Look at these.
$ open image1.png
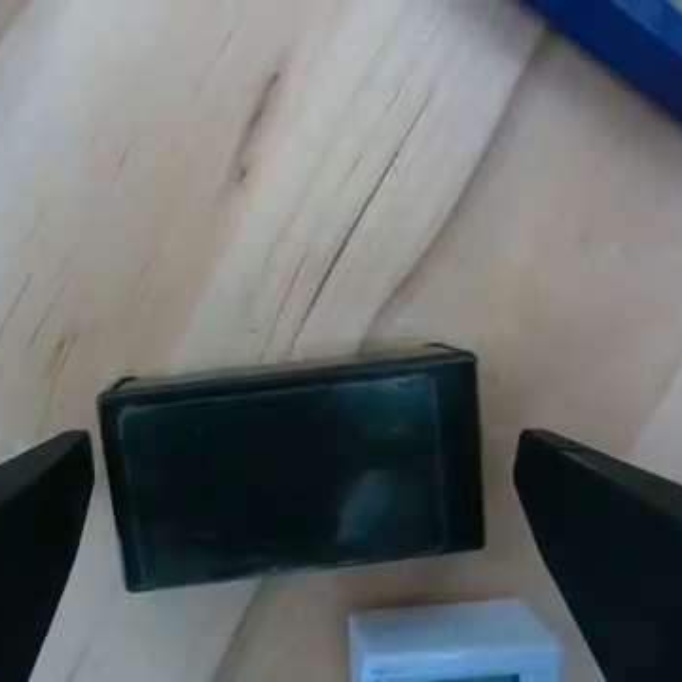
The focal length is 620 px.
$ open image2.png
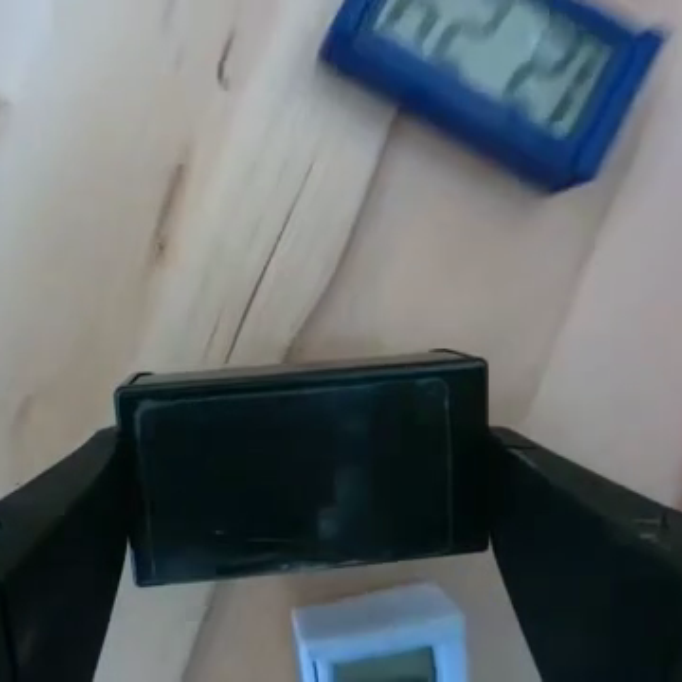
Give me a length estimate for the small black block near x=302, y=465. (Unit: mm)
57mm.
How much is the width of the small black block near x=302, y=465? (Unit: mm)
32mm.
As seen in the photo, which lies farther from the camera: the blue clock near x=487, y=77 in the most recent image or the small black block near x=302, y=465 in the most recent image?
The blue clock.
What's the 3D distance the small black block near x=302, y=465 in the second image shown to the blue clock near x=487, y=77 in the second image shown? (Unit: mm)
86mm.
